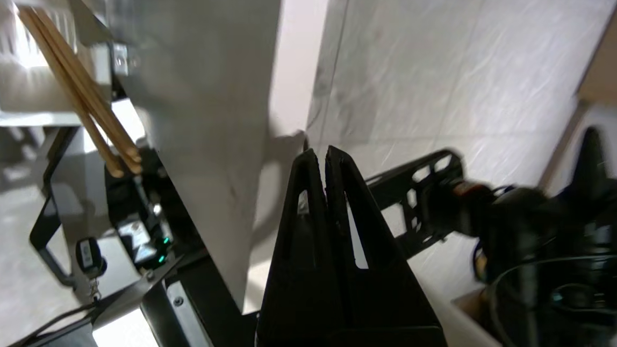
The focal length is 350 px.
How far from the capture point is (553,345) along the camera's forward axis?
1.378 feet

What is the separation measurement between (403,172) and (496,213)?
0.437 feet

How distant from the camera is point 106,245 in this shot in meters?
0.615

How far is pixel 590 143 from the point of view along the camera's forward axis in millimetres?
364

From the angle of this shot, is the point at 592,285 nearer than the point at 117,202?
Yes

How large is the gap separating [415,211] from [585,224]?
0.216 metres

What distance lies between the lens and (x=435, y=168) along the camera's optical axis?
1.778 ft

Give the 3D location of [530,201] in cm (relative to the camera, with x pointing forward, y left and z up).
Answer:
(42.3, -26.3, -3.3)

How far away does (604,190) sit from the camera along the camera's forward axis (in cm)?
36.4

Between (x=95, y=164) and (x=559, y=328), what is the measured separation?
68.3 cm

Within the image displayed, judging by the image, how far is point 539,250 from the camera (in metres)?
0.409

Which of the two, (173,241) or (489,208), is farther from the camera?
(173,241)

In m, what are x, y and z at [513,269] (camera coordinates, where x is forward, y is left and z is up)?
(0.427, -0.246, -0.115)

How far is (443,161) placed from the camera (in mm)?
550

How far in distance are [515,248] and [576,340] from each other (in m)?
0.115

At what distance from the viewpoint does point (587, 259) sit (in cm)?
37.8

